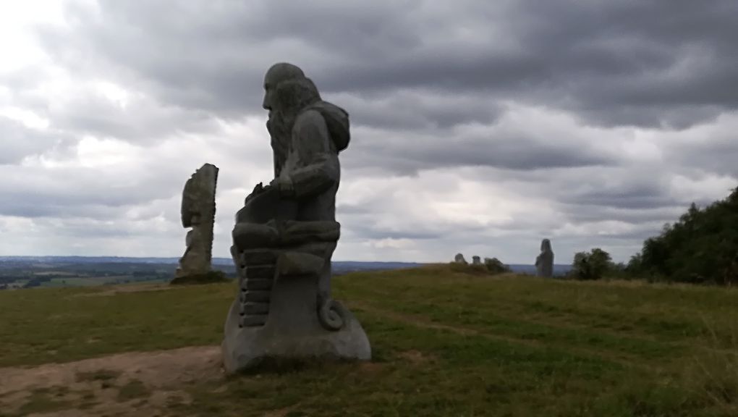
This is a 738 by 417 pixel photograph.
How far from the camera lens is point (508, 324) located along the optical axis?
11.8 m

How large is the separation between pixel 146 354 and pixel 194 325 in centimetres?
362

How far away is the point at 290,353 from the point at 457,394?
215 centimetres

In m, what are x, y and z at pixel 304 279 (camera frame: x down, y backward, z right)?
(0.80, -8.13, -0.73)

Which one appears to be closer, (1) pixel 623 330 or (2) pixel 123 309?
(1) pixel 623 330

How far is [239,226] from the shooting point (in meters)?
8.01

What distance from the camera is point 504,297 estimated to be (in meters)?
16.1

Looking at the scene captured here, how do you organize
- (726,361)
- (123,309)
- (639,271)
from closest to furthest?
(726,361)
(123,309)
(639,271)

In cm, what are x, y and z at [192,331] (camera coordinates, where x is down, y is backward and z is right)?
(207, -1205, -297)

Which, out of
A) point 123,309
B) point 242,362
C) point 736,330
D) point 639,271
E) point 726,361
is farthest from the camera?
point 639,271

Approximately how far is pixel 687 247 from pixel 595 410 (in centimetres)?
2310

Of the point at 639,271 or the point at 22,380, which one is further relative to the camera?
the point at 639,271

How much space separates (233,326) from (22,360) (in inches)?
132

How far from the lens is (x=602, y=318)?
1260 cm

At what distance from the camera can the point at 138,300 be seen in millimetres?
18844

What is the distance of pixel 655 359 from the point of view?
891 cm

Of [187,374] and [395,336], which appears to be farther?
[395,336]

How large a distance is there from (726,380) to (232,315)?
537cm

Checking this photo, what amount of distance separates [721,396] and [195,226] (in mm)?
19960

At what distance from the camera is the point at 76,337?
11922mm

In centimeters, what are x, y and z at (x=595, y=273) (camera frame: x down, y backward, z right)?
(248, -2752, 866)

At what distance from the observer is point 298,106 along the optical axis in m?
8.57

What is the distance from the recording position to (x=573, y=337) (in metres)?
10.5
